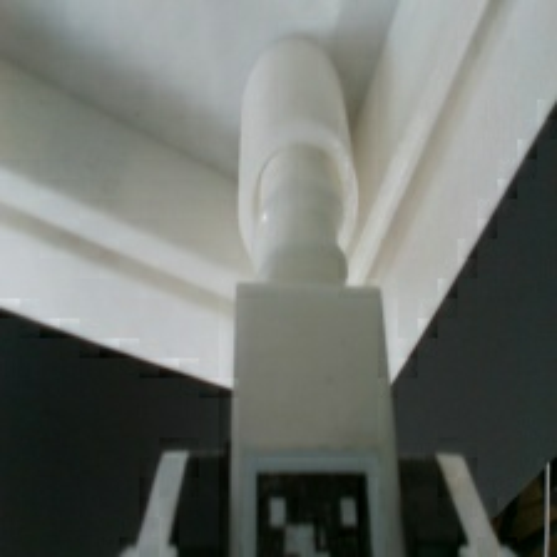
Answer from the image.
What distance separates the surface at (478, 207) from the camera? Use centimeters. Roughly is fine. Around 11 cm
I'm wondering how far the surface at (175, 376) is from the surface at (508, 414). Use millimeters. Around 171 mm
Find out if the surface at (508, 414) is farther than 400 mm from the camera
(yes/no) No
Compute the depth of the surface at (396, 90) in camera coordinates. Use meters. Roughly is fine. Around 0.11 m
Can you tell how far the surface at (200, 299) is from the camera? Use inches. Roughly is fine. Around 5 in
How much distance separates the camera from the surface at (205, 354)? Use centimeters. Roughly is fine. Around 13 cm
